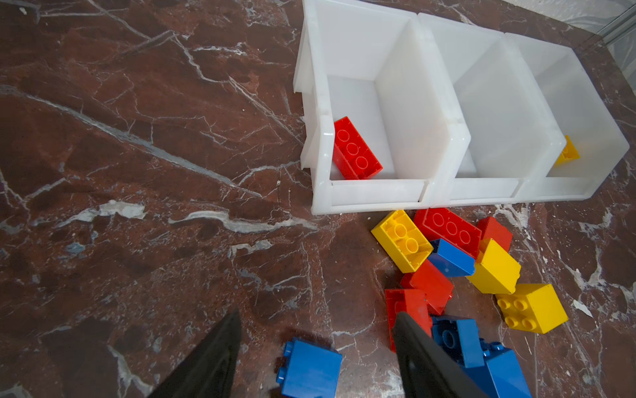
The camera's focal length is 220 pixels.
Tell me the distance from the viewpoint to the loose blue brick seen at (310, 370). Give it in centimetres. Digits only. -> 16.3
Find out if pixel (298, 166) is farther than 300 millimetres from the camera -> nope
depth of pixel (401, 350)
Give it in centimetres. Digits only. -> 8.7
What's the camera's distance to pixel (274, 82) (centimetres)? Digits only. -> 25.7
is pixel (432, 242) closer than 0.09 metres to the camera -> nope
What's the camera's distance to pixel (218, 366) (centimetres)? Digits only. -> 7.6
